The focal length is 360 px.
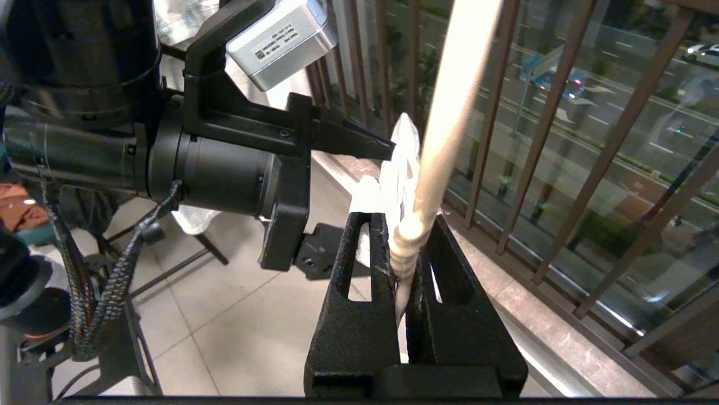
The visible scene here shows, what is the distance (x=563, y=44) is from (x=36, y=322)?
0.916 m

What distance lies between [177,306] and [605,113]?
154.0 cm

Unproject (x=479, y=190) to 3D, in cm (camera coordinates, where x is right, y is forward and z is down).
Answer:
(34.9, 107.1, -3.9)

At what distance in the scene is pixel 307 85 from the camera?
170.2 cm

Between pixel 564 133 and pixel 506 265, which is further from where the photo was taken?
pixel 506 265

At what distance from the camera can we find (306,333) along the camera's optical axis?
130.5 cm

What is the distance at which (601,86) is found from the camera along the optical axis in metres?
0.645

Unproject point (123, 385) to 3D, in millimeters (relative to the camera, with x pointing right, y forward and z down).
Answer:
(-287, 437, 220)

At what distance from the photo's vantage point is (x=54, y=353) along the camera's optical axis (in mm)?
507

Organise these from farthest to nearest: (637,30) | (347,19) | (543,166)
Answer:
(347,19) > (543,166) > (637,30)

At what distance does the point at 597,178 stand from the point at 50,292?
0.920 m

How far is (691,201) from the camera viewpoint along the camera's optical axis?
2.030 ft

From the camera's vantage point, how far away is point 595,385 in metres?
0.908

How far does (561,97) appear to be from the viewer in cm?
71.1

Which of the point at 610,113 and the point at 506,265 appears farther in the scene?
the point at 506,265

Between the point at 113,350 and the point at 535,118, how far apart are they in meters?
0.866

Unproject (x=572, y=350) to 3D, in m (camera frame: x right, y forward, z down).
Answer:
(0.564, 0.964, 0.392)

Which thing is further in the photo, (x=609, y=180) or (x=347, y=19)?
(x=347, y=19)

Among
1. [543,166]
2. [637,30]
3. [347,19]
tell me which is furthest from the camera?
[347,19]

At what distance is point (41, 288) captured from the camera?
17.49 inches

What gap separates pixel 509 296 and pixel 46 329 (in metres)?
1.052

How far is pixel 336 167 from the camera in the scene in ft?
5.632

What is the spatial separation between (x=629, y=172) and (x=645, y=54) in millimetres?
220
